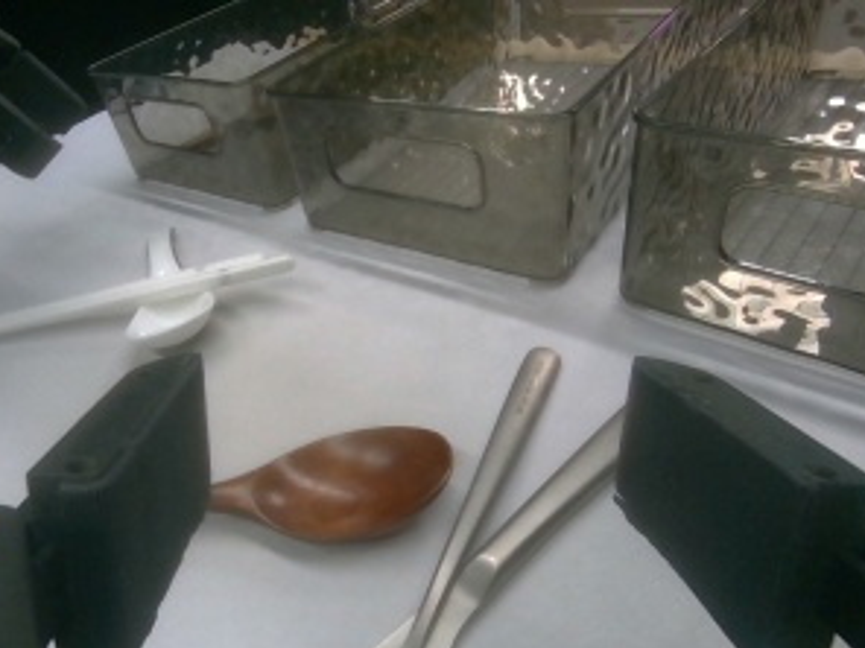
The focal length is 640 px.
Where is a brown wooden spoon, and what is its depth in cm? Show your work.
Position in the image: (340, 491)
Edges: (326, 440), (339, 541)
Span in pixels = √((339 − 326)² + (541 − 440)²) = 102 px
Actual span ≈ 3.3 cm
Depth = focal length × actual span ÷ span in pixels = 640 × 3.3 ÷ 102 = 20.7 cm
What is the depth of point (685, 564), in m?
0.083
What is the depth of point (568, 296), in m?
0.270
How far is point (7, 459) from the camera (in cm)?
25.8
